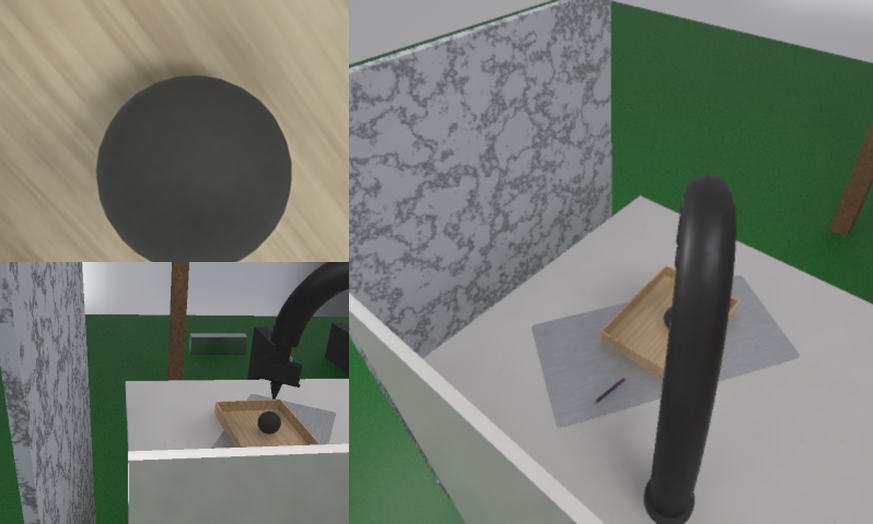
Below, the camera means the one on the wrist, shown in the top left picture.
Measured from the camera, the surface at x=173, y=19 is 0.18 m away.
Of the two, the tray near x=127, y=7 and the surface at x=238, y=177, the farther is the tray near x=127, y=7.
Behind the ball near x=194, y=173, at a greater camera distance, sits the surface at x=88, y=141, by 0.07 m.
Of the surface at x=37, y=80 and the surface at x=259, y=236, the more distant from the viewpoint is the surface at x=37, y=80.
The camera is separated from the surface at x=187, y=160 by 0.14 m.
As far as I can tell, the surface at x=234, y=104 is 0.15 m from the camera.
